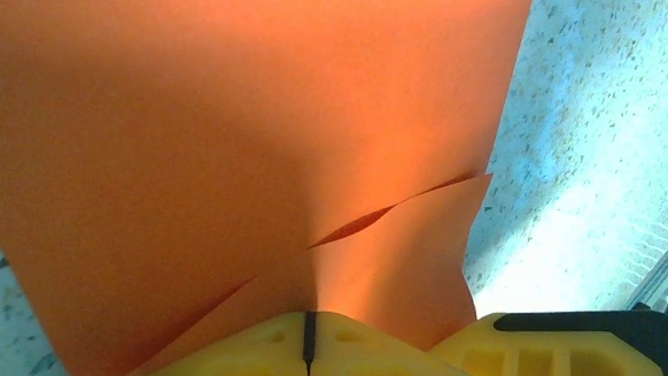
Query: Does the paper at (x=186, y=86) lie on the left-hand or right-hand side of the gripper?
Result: left
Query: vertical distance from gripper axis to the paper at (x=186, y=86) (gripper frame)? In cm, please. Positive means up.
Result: 5.6
